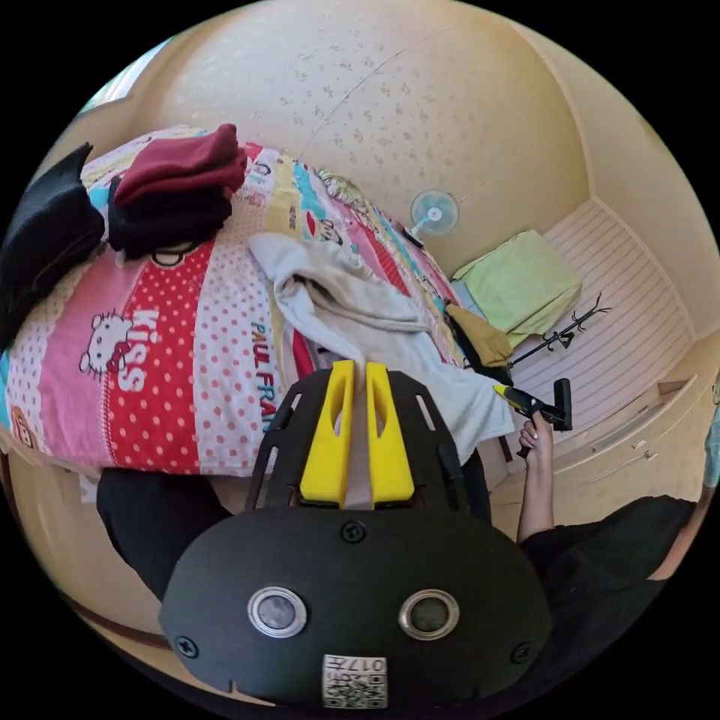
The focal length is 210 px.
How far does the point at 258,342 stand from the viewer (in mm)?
256

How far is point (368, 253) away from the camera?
2.230ft

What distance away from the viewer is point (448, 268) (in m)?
1.867

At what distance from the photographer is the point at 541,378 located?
1.657m

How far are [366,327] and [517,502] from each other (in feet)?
4.637

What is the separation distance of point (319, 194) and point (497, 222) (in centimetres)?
167.0

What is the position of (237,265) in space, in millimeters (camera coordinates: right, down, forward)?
(-210, -172, 294)

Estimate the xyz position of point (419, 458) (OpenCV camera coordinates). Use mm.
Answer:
(21, 33, 72)

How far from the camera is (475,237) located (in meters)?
1.567

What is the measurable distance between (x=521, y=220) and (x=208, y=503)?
2630 mm

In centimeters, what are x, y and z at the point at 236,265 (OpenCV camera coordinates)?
(-21.1, -17.2, 29.3)

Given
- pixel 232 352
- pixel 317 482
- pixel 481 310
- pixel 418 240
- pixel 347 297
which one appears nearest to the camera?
pixel 317 482

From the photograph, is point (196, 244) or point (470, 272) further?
point (470, 272)

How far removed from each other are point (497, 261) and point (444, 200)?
0.972m

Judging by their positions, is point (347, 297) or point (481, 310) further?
point (481, 310)

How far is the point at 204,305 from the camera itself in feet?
0.741

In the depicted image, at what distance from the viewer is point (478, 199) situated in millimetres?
1238

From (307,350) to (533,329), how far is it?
6.736 feet

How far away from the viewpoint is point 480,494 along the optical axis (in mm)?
392

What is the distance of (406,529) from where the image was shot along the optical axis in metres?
0.046

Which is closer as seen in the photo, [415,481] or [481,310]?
[415,481]

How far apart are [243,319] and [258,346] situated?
1.84 inches

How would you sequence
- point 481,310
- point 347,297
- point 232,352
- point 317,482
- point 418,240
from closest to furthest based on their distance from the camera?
1. point 317,482
2. point 232,352
3. point 347,297
4. point 418,240
5. point 481,310
